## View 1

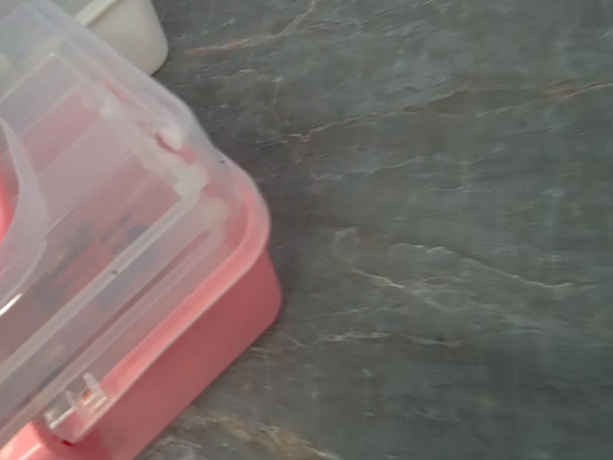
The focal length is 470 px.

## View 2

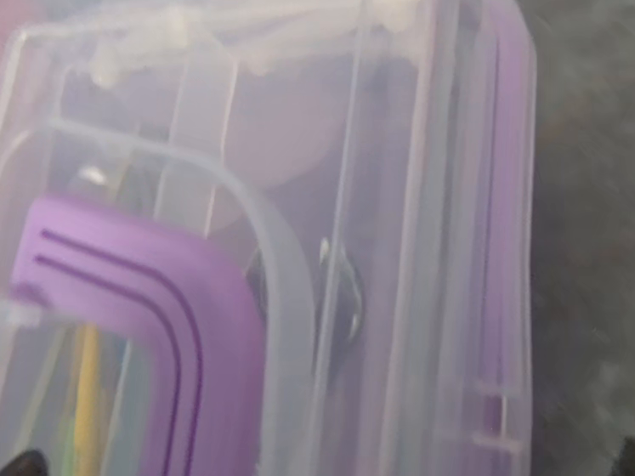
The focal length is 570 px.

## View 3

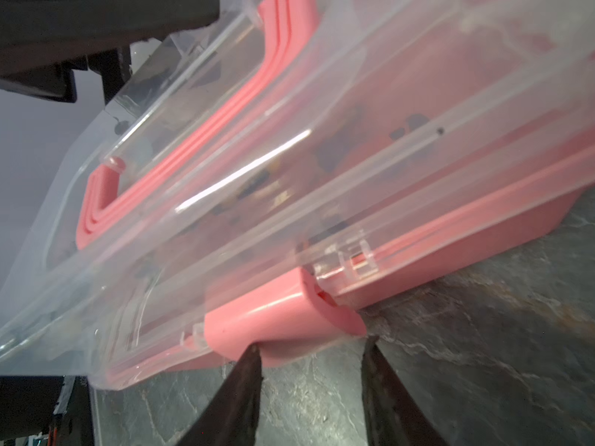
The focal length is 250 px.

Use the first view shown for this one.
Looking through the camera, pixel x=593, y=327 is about 21 centimetres away.
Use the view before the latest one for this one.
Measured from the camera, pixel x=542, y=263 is 18 centimetres away.
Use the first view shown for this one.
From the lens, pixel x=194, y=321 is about 16 centimetres away.
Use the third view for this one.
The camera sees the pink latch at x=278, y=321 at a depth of 9 centimetres.
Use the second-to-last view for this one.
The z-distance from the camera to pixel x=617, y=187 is 18 centimetres.
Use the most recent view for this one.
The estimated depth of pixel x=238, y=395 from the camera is 7 centimetres.
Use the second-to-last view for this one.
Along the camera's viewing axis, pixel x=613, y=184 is 18 centimetres out.
